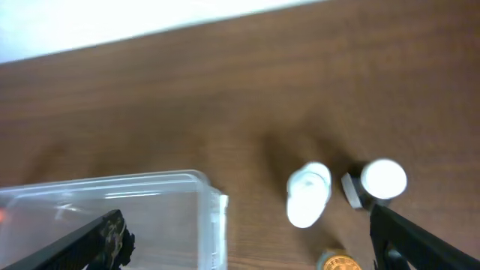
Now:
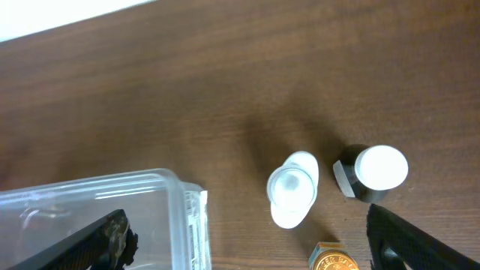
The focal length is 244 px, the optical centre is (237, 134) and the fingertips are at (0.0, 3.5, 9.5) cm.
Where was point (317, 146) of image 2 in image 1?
[328, 161]
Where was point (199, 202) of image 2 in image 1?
[219, 204]
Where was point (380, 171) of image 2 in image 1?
[384, 180]
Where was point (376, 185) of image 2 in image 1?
[380, 195]
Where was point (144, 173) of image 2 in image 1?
[176, 173]
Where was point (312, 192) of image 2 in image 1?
[326, 193]
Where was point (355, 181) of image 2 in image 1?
[361, 191]
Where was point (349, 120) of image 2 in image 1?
[357, 140]
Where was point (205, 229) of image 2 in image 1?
[224, 230]
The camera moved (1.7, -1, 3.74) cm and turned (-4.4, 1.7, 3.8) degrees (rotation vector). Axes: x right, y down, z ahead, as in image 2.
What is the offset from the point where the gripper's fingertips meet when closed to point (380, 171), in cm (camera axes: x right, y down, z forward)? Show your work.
Match in image 1: (384, 180)
Lens distortion: small
With the camera's turn undone = (384, 180) rotated by (4.4, -1.7, -3.8) degrees = (375, 151)
Parallax in y = 151 - 171 = -20 px
Pixels from centre = 151 - 134 = 17 px
Depth = (focal length * move down - pixels from centre * move ahead) / parallax = (244 * (-1) - 17 * 3.74) / (-20) = (-244 - 63.58) / (-20) = -307.58 / (-20) = 15.4 cm
Right of the camera = (x - centre x) * depth / focal length = (380 - 237) * 15.4 / 244 = 9.0 cm
Down from the camera = (y - centre y) * depth / focal length = (171 - 134) * 15.4 / 244 = 2.3 cm
From the fingertips = (right, down, depth) - fingertips = (9.0, 2.3, 15.4) - (0.0, 3.5, 9.5) = (9.0, -1.2, 5.9) cm
Would the fingertips close on that exact spot? no
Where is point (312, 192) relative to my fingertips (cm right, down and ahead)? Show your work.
Match in image 1: (326, 193)
Lens distortion: small
With the camera's turn undone = (326, 193) rotated by (4.4, -1.7, -3.8) degrees = (320, 167)
Parallax in y = 167 - 192 = -25 px
Pixels from centre = 167 - 134 = 33 px
Depth = (focal length * move down - pixels from centre * move ahead) / parallax = (244 * (-1) - 33 * 3.74) / (-25) = (-244 - 123.42) / (-25) = -367.42 / (-25) = 14.7 cm
Right of the camera = (x - centre x) * depth / focal length = (312 - 237) * 14.7 / 244 = 4.5 cm
Down from the camera = (y - centre y) * depth / focal length = (192 - 134) * 14.7 / 244 = 3.5 cm
From the fingertips = (right, down, depth) - fingertips = (4.5, 3.5, 14.7) - (0.0, 3.5, 9.5) = (4.5, 0.0, 5.2) cm
Would the fingertips close on that exact spot? no
